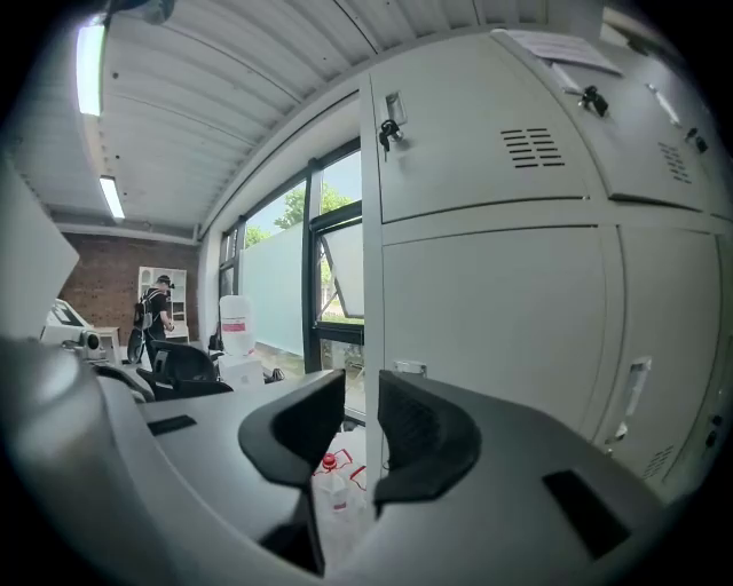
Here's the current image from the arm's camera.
<question>Is the spot at column 498, row 279 further back in the scene than the spot at column 379, row 440?</question>
<answer>No.</answer>
<question>Is the spot at column 381, row 191 further back in the scene than the spot at column 470, row 349?</question>
<answer>Yes.</answer>
<question>Is the spot at column 428, row 134 further back in the scene than the spot at column 214, row 317?</question>
<answer>No.</answer>
<question>Is the gap between the camera and the spot at column 218, row 308 smaller than 1000 millimeters?</question>
<answer>No.</answer>
